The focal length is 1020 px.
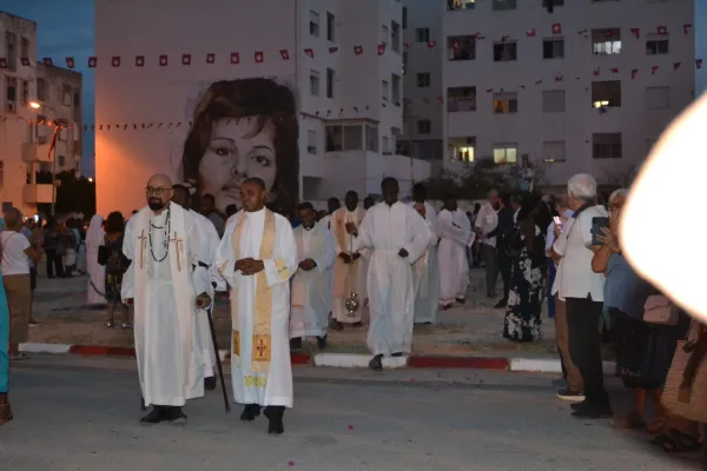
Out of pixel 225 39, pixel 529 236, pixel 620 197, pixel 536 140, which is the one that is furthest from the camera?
pixel 536 140

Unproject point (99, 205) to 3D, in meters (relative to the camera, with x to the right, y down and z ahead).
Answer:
(-12.04, -1.42, 48.28)

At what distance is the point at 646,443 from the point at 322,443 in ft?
7.72

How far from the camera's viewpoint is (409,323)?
1145cm

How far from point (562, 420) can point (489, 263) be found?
1115 cm

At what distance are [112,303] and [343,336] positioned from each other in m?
3.59

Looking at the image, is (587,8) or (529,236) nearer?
(529,236)

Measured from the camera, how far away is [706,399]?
569 centimetres

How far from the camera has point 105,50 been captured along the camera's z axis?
47.6 m

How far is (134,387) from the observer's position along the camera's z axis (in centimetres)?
1006

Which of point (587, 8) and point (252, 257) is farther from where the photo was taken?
point (587, 8)

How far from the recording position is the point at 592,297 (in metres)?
8.30

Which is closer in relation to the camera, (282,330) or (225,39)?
(282,330)

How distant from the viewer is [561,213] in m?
14.1

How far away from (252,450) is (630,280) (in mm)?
3059

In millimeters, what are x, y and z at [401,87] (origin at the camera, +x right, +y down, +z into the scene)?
(2429, -7527, 51844)

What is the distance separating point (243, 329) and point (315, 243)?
4.68m

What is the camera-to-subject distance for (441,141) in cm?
6150

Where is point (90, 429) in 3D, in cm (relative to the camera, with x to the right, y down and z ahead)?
(-206, 151, 796)

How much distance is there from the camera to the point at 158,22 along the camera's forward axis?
46.5m

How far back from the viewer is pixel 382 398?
9.41 m

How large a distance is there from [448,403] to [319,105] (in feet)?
125

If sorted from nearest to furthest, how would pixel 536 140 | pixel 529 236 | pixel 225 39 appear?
pixel 529 236 → pixel 225 39 → pixel 536 140
